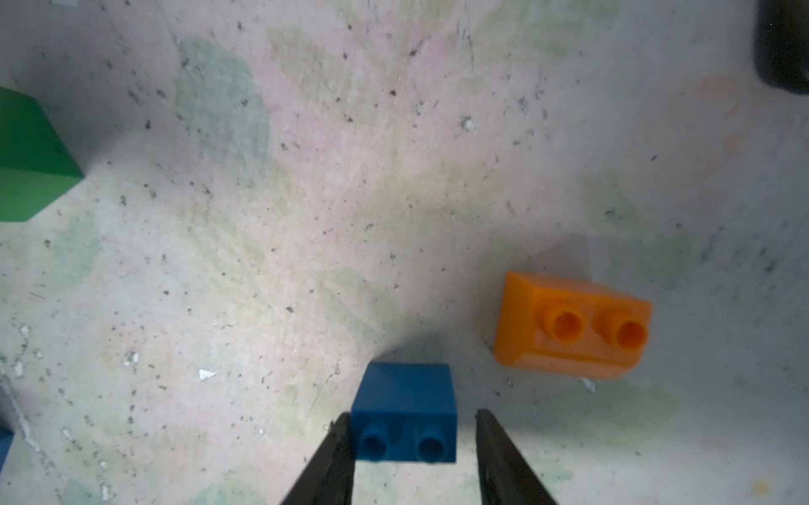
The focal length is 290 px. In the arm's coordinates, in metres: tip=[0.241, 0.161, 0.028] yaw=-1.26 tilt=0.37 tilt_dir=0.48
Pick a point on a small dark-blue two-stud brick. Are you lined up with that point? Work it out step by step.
Small dark-blue two-stud brick: pixel (405, 406)
Where the gripper would land: (410, 424)
Offset right in the image ≈ -0.001 m
Offset up in the image ≈ 0.013 m
Image right, in the arm's axes = (cos(yaw), sin(yaw)) = (cos(-1.26), sin(-1.26)) = (0.306, -0.952)
Image up, in the arm's axes = (-sin(yaw), cos(yaw)) = (0.952, 0.306)
Move = offset right × image right + offset up × image up = -0.001 × (0.306, -0.952) + 0.013 × (0.952, 0.306) = (0.012, 0.005) m
Target = tip + move = (0.241, 0.161) + (0.012, 0.005) = (0.253, 0.166) m
Distance to move = √(0.012² + 0.005²) = 0.013 m
Lined up (within 0.02 m)? 0.013 < 0.02, so yes
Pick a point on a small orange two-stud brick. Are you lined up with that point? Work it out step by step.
Small orange two-stud brick: pixel (568, 327)
Where the gripper would land: (410, 424)
Offset right in the image ≈ 0.043 m
Offset up in the image ≈ 0.037 m
Image right, in the arm's axes = (cos(yaw), sin(yaw)) = (cos(-1.26), sin(-1.26)) = (0.306, -0.952)
Image up, in the arm's axes = (-sin(yaw), cos(yaw)) = (0.952, 0.306)
Move = offset right × image right + offset up × image up = 0.043 × (0.306, -0.952) + 0.037 × (0.952, 0.306) = (0.048, -0.030) m
Target = tip + move = (0.241, 0.161) + (0.048, -0.030) = (0.289, 0.131) m
Distance to move = √(0.048² + (-0.030)²) = 0.057 m
Lined up (within 0.02 m)? 0.057 ≥ 0.02, so no
